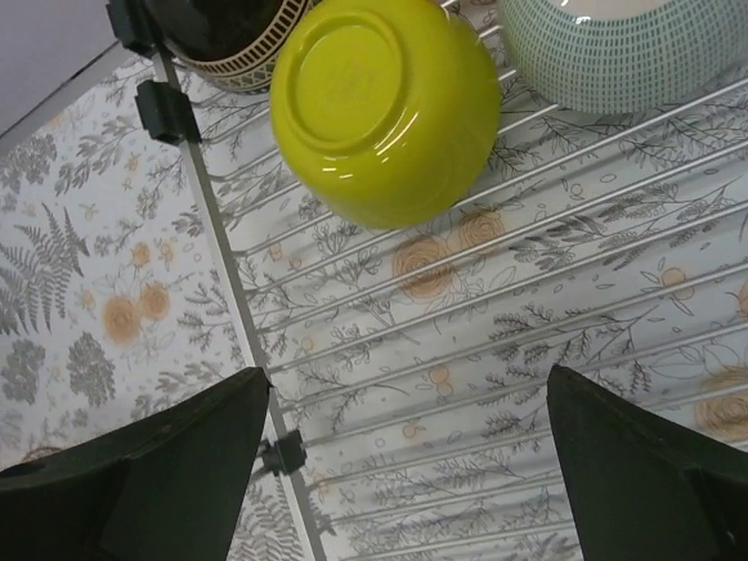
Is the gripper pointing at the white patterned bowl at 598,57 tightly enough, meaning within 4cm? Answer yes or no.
No.
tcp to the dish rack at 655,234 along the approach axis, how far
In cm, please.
Roughly 9.6cm.
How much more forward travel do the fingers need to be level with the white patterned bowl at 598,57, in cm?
11.5cm in the pointing direction.
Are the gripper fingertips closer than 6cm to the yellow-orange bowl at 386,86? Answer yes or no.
No.
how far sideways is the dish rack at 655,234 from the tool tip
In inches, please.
It's 4.5in to the right.
